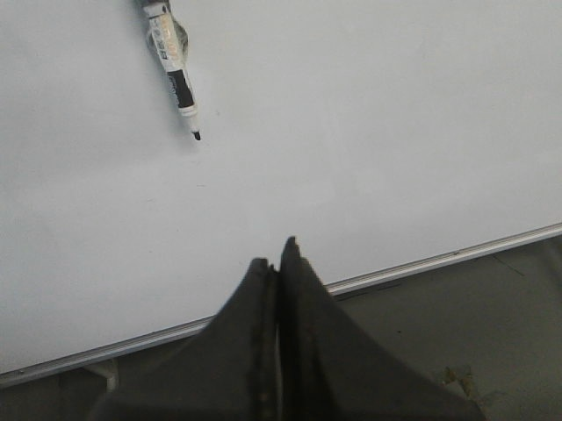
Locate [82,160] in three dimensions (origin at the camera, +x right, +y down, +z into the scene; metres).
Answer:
(-0.162, -0.026, 0.353)

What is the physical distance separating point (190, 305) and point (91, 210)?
0.15 meters

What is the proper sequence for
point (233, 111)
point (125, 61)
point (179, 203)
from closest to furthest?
point (125, 61), point (233, 111), point (179, 203)

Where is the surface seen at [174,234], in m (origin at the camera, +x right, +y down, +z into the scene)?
(-0.101, 0.040, 0.407)

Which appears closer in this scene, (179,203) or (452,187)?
(179,203)

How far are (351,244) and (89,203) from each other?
0.852 feet

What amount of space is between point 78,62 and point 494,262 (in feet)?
3.74

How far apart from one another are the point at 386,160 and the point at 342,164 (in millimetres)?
46

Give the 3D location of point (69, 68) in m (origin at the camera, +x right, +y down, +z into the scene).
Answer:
(-0.154, -0.090, 0.318)

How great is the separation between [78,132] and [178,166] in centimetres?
8.1

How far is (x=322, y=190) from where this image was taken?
1.378ft

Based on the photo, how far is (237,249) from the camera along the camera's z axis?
0.43 m

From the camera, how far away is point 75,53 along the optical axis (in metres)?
0.31

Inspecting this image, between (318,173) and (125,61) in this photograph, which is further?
(318,173)

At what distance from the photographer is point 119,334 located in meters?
0.45

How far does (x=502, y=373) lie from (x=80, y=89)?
107.4 centimetres

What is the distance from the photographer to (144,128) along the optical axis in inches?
13.85

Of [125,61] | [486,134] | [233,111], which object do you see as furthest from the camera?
[486,134]

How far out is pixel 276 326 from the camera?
9.1 cm

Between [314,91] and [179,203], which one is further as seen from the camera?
[179,203]

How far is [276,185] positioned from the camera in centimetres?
40.5

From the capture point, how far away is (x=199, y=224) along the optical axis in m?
0.41

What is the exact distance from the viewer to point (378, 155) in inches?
16.29
